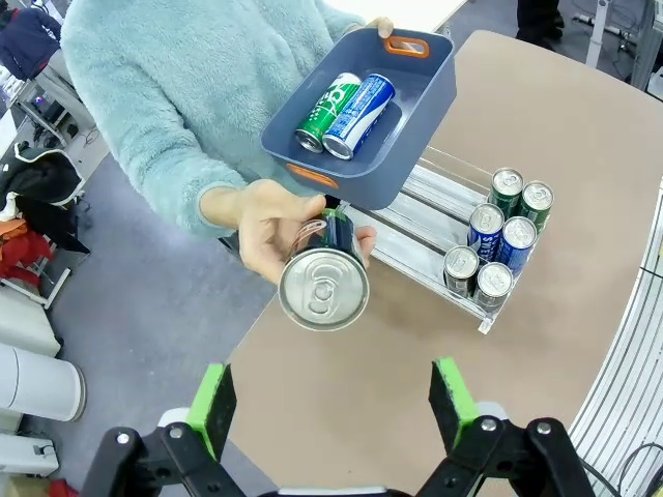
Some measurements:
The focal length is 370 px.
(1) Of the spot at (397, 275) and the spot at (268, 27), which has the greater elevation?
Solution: the spot at (268, 27)
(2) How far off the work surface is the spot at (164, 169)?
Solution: about 34.2 cm
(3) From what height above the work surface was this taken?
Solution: about 64.4 cm
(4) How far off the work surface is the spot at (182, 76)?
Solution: about 37.2 cm
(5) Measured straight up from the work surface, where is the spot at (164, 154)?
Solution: about 34.0 cm
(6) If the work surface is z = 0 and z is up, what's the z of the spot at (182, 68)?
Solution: about 38.0 cm
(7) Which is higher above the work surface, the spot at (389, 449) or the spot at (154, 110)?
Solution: the spot at (154, 110)
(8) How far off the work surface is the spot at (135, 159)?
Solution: about 35.4 cm
